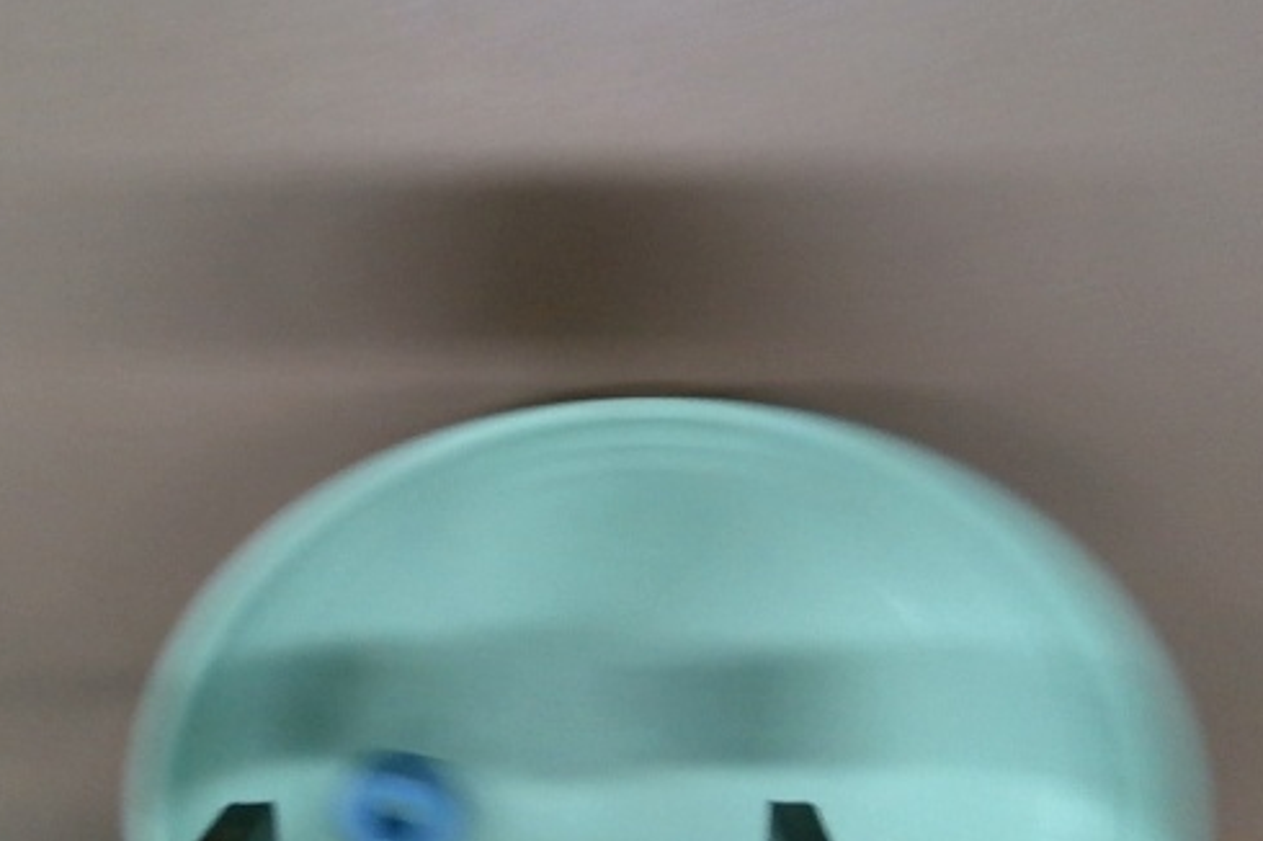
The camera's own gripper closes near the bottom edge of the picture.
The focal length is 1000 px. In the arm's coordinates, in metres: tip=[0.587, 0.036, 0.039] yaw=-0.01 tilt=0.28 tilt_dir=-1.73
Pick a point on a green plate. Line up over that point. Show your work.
Green plate: pixel (545, 643)
Going straight down, the gripper lands at: (544, 682)
Offset right in the image ≈ 0.001 m
Offset up in the image ≈ 0.009 m
Image right, in the arm's axes = (cos(yaw), sin(yaw)) = (cos(-0.01), sin(-0.01)) = (1.000, -0.010)
Image up, in the arm's axes = (-sin(yaw), cos(yaw)) = (0.010, 1.000)
Move = offset right · image right + offset up · image up = 0.001 · (1.000, -0.010) + 0.009 · (0.010, 1.000) = (0.001, 0.009) m
Goal = tip + move = (0.587, 0.036) + (0.001, 0.009) = (0.588, 0.045) m
Length of the move = √(0.001² + 0.009²) = 0.009 m
Lined up to begin with (within 0.02 m)? 0.009 < 0.02, so yes
